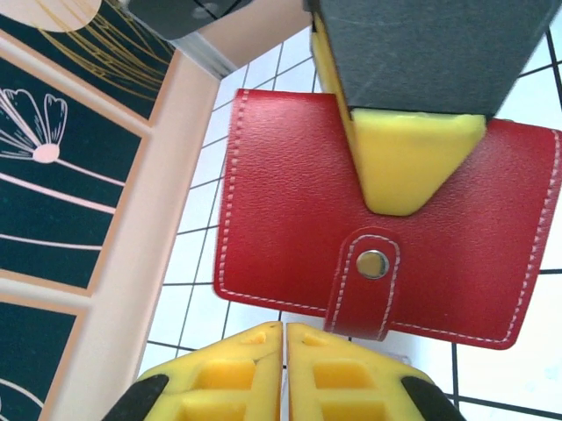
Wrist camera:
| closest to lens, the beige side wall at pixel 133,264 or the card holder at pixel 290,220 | the card holder |
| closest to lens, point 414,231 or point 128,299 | point 414,231 |
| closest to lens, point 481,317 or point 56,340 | point 481,317 |
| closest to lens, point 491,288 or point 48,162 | point 491,288 |
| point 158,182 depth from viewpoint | 71 centimeters |
